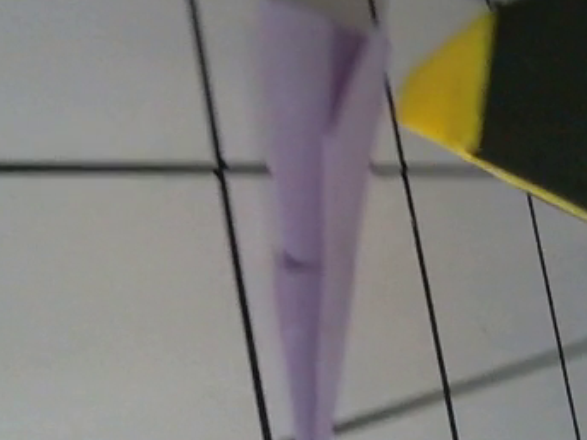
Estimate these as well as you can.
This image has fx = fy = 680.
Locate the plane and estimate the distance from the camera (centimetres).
(316, 254), 26.1 cm
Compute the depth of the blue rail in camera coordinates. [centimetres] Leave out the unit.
Can't see any blue rail.
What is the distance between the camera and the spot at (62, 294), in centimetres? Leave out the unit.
19.3
